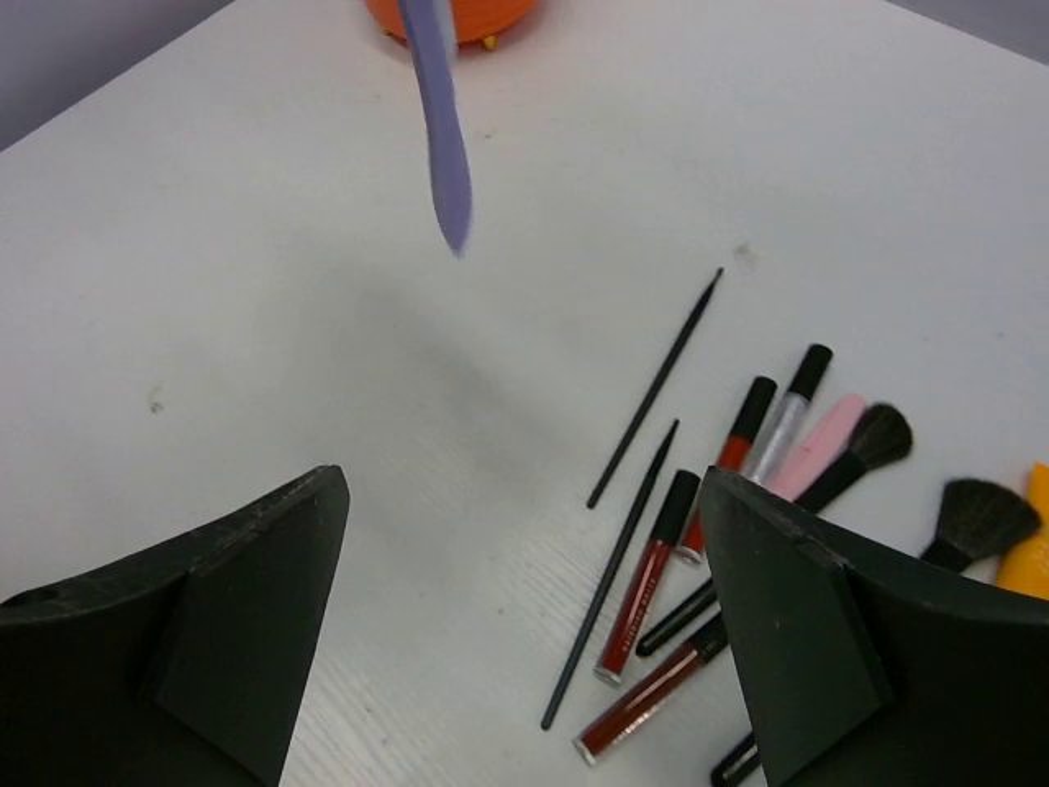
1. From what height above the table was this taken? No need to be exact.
12 inches
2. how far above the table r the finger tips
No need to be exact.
7 inches
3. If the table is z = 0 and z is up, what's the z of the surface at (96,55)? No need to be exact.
0 inches
